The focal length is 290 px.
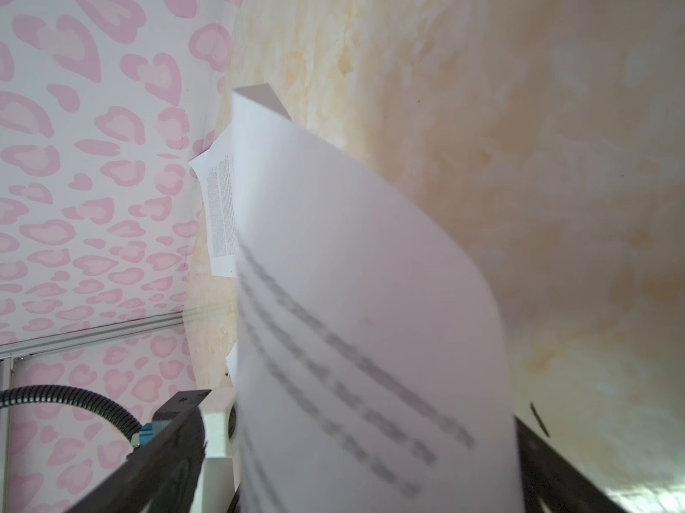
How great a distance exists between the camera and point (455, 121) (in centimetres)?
15.1

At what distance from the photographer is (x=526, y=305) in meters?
0.13

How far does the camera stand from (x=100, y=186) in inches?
19.88

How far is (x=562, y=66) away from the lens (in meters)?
0.12

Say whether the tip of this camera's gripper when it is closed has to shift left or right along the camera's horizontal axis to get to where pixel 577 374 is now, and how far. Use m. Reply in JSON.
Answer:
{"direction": "right", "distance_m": 0.099}

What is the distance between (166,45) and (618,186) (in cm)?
50.7

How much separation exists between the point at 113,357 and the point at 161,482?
3.233 feet

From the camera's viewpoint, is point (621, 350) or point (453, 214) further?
point (453, 214)

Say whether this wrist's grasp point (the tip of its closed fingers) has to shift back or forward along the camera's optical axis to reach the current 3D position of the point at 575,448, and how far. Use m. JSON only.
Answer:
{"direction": "forward", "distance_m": 0.028}

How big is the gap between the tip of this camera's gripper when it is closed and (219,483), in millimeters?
130

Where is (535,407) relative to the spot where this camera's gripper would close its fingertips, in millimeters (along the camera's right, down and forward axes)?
(91, 15, 39)

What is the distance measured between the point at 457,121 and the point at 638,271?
0.318ft

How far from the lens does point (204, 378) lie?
711 mm

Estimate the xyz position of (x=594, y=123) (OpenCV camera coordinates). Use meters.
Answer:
(0.095, -0.047, 0.109)

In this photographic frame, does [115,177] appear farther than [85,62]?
Yes

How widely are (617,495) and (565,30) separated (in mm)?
173

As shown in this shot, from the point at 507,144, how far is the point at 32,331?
3.464ft

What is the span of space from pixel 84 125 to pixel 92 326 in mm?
615

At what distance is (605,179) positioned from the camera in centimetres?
10.8

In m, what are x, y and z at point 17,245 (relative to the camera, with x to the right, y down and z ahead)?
(-0.595, -0.020, 0.524)

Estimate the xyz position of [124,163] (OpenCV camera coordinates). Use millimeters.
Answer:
(-373, -149, 490)

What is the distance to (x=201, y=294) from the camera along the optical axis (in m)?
0.66

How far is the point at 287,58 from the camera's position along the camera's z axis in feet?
0.91

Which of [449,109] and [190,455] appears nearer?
[190,455]

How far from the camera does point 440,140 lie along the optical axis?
159 millimetres

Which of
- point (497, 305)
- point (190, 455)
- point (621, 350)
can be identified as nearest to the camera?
point (190, 455)

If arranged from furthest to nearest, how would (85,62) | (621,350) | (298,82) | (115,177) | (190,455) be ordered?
(115,177) → (85,62) → (298,82) → (621,350) → (190,455)
